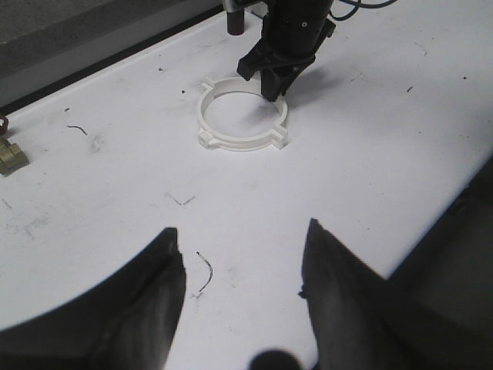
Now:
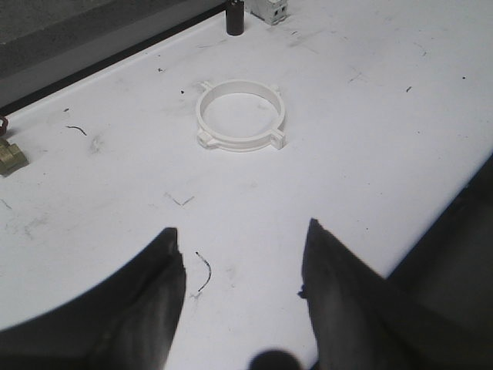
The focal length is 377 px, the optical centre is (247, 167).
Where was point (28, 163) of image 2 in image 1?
[28, 162]
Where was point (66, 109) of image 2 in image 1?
[67, 109]
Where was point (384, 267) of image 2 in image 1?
[384, 267]
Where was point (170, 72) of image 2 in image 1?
[171, 71]
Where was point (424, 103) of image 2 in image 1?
[425, 103]
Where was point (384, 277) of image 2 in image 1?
[385, 277]
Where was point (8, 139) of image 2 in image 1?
[9, 139]
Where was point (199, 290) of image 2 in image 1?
[200, 291]
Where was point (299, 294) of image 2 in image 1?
[299, 294]
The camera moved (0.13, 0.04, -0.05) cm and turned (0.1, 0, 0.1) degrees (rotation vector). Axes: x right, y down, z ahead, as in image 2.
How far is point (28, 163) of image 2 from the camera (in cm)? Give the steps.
Same point in image 1: (28, 162)
Lens distortion: small
Without the rotation = (28, 162) rotated by (-0.1, 0, -0.1) degrees = (28, 163)
Parallax in x = 28 - 28 = 0 px, too small to triangulate
Depth ≈ 46.7 cm
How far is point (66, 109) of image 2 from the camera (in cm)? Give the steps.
Same point in image 1: (67, 109)
Lens distortion: small
Without the rotation = (67, 109) rotated by (-0.1, 0, -0.1) degrees = (67, 110)
Parallax in x = 67 - 66 = 1 px, too small to triangulate
Depth ≈ 52.4 cm
